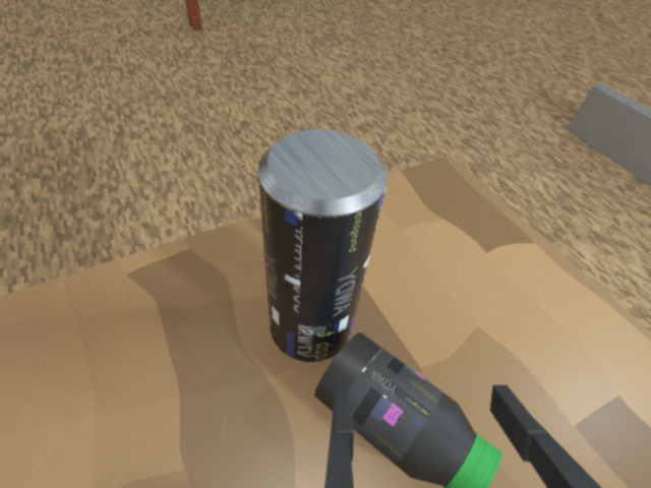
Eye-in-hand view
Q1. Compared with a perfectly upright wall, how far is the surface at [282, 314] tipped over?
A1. Approximately 0 deg.

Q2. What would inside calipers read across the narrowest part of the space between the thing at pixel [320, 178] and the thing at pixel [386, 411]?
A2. Approximately 0.8cm.

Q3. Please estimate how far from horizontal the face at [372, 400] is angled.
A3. Approximately 32 deg.

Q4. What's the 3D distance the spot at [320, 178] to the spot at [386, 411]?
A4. Approximately 11.5cm.

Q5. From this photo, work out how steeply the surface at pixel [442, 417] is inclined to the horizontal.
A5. Approximately 7 deg.

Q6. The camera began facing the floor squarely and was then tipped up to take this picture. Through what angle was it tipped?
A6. Approximately 41 deg.

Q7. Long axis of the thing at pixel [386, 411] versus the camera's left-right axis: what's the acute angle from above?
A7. Approximately 39 deg.

